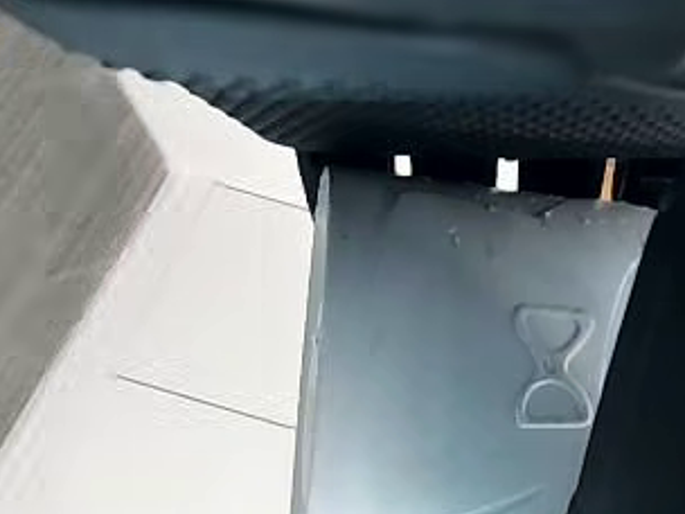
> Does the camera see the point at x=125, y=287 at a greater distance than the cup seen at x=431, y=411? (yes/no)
Yes.
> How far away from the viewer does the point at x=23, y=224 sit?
Approx. 117.4 centimetres.
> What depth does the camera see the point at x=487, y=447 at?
Approx. 8.3 centimetres.
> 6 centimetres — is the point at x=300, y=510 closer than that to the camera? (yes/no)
No.
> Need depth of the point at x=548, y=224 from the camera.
Approx. 9.0 centimetres.
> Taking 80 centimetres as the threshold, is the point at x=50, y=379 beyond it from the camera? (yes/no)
Yes.
